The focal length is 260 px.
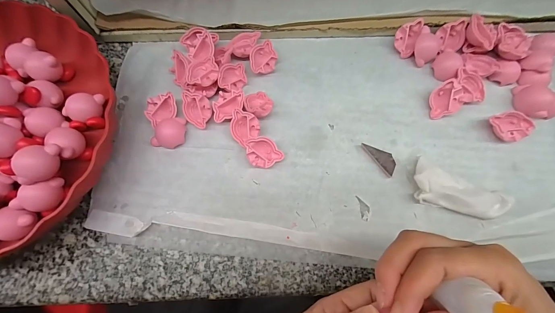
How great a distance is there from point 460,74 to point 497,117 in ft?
0.17

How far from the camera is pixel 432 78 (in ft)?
0.88

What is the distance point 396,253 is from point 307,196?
9.9 centimetres

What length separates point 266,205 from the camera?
23.5 centimetres

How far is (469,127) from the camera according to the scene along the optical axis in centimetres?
25.7

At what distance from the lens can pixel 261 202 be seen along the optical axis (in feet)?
0.77

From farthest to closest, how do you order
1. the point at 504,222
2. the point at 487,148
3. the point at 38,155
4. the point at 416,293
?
the point at 487,148
the point at 504,222
the point at 38,155
the point at 416,293

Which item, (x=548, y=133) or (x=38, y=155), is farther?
(x=548, y=133)

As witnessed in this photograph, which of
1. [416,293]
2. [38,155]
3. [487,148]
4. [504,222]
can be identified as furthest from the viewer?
[487,148]

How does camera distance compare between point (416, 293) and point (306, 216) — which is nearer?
point (416, 293)

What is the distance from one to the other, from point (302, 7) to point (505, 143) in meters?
0.25

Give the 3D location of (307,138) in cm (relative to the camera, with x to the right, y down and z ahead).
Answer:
(2.9, -1.7, 25.2)

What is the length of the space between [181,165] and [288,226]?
0.383 feet

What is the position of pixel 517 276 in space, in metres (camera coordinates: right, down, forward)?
(0.123, 0.061, 0.133)

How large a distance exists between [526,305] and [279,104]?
8.78 inches

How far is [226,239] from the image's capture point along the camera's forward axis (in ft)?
0.75

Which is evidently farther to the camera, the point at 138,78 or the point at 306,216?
the point at 138,78

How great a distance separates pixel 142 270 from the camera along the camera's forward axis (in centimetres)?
22.5

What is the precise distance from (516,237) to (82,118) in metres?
0.41

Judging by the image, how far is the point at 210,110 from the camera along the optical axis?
250 mm

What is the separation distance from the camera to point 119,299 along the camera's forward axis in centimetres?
22.0

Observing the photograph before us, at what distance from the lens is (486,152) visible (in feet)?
0.82

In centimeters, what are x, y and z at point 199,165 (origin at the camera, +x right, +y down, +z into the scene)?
(-7.4, 0.9, 24.7)
